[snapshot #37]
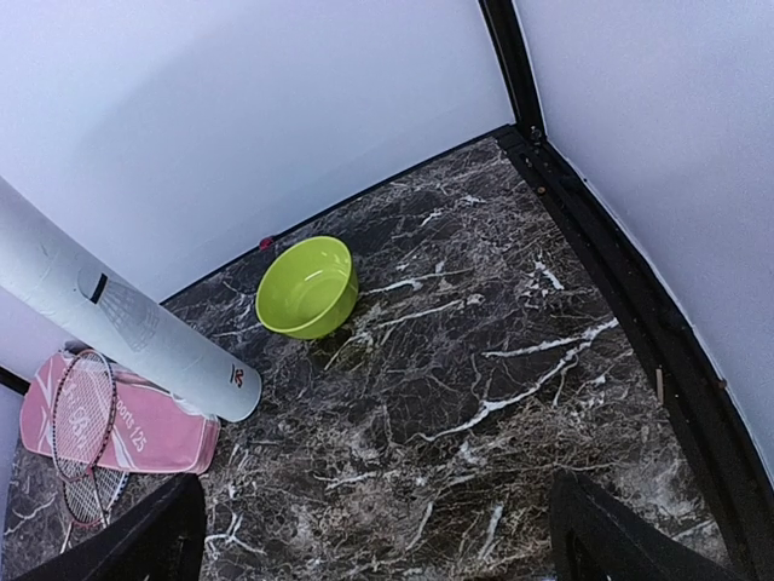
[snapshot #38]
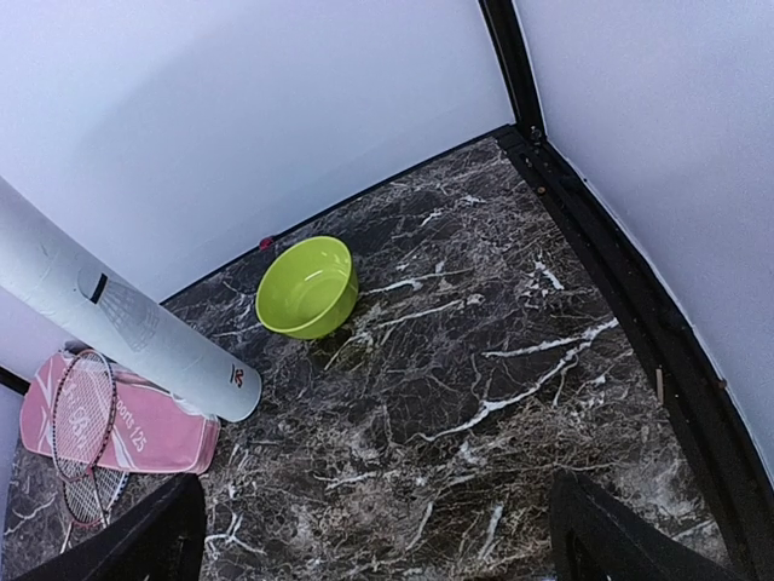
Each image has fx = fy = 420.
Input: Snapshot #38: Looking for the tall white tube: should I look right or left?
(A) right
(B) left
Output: B
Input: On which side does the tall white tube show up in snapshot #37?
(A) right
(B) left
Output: B
